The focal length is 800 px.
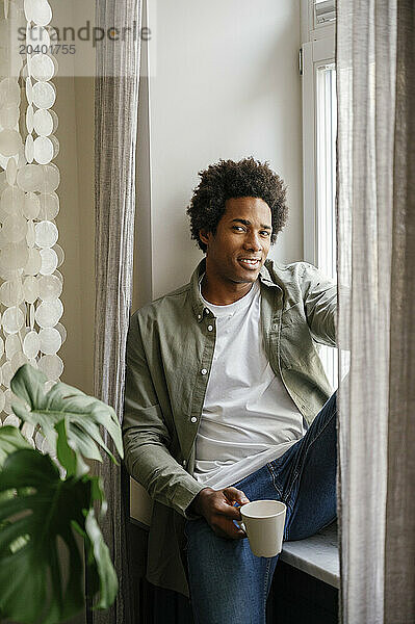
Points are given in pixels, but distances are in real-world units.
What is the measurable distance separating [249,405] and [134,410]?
0.94 ft

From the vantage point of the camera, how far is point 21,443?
46.8 inches

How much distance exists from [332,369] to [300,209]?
0.50 m

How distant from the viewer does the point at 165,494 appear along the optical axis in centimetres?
182

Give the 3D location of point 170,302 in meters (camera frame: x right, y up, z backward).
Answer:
(-0.10, 0.03, -2.12)

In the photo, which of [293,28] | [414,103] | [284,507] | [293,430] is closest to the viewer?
[414,103]

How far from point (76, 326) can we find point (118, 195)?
0.65 m

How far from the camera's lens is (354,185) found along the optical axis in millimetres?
1249

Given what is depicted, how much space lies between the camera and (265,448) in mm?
1990

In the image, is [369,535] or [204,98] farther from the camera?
[204,98]

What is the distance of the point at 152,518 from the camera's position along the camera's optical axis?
7.10 feet

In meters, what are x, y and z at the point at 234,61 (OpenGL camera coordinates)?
(0.08, 0.71, -2.29)

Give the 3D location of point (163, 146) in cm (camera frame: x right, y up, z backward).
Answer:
(-12, 45, -218)

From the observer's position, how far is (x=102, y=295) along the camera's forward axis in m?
2.03

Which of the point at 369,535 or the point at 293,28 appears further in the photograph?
the point at 293,28

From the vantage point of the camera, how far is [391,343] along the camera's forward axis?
1207mm

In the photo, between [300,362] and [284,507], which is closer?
[284,507]

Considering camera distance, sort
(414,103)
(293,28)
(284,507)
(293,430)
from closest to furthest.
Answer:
(414,103), (284,507), (293,430), (293,28)

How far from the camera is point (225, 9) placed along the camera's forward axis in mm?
2268

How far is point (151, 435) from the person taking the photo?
1982 mm

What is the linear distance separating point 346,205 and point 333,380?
1207mm

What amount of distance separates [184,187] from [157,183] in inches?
3.4

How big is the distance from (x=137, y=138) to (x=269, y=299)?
1.87 feet
